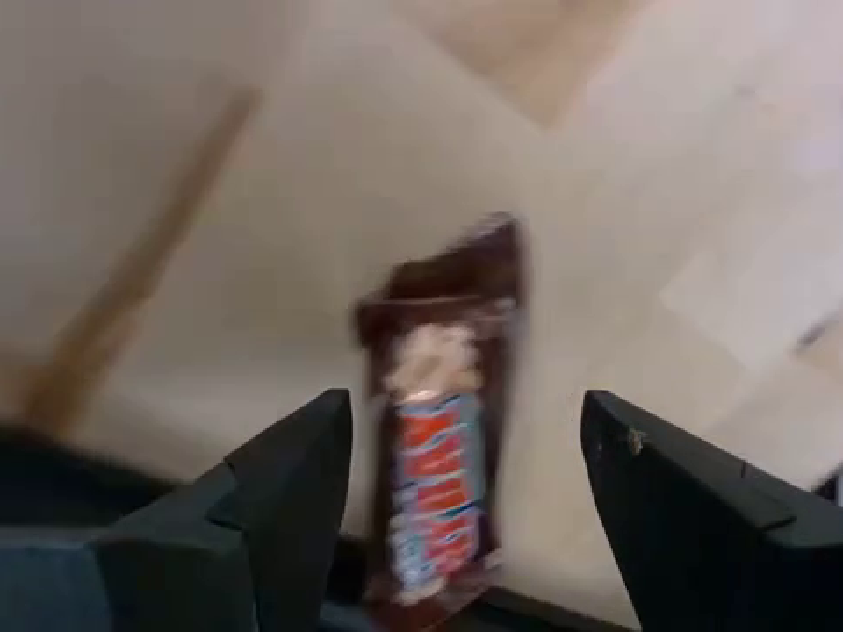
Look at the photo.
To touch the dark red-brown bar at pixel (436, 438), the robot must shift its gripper 0.7 cm left, 0.6 cm down and 0.3 cm forward.
